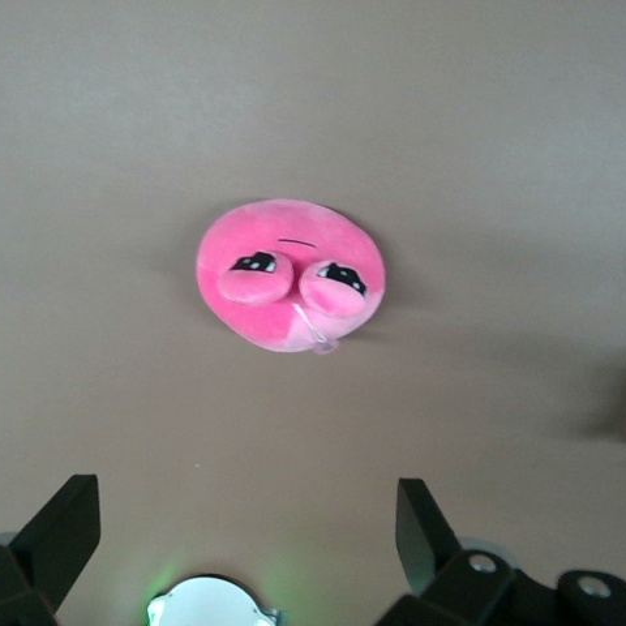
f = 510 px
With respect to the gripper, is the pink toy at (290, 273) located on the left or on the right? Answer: Right, judging by the image.
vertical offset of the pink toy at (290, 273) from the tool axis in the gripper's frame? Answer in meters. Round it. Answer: Move the gripper 0.08 meters up.
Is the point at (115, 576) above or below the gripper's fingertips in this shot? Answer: The point at (115, 576) appears below the gripper's fingertips in the shot.
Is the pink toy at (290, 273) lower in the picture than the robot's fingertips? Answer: No.
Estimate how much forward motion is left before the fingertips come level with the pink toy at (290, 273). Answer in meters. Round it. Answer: About 0.26 meters.
